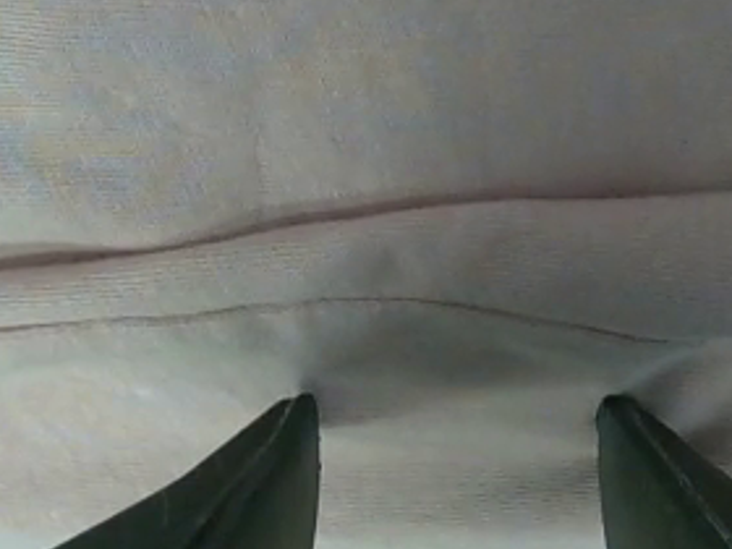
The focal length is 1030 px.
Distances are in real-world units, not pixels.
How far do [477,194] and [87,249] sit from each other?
0.055m

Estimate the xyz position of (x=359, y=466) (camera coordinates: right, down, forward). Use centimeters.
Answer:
(-0.1, 3.1, 16.4)

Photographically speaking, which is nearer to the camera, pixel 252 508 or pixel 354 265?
pixel 252 508

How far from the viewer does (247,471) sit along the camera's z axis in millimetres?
113

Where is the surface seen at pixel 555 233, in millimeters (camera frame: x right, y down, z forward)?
(23, -5, 121)

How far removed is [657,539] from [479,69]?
0.174ft

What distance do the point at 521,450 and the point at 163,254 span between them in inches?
2.36

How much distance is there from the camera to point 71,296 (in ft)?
0.478

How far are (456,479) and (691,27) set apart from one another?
3.37 inches

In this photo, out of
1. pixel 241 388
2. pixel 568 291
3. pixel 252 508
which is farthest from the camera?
pixel 241 388

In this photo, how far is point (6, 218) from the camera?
139 millimetres

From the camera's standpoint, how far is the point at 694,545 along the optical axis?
89 millimetres

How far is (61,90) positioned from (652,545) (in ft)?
0.274

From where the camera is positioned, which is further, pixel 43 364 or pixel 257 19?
pixel 43 364

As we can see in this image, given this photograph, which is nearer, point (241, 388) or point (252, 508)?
point (252, 508)

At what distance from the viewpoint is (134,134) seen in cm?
12.5

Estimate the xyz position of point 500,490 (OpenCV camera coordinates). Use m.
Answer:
(0.021, 0.034, 0.161)

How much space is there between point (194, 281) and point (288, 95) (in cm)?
3.3

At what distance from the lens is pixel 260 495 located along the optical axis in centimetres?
10.8

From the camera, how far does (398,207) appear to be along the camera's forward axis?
125 mm

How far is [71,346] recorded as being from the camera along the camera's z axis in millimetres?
154

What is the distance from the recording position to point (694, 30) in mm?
101

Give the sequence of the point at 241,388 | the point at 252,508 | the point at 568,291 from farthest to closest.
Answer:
the point at 241,388, the point at 568,291, the point at 252,508
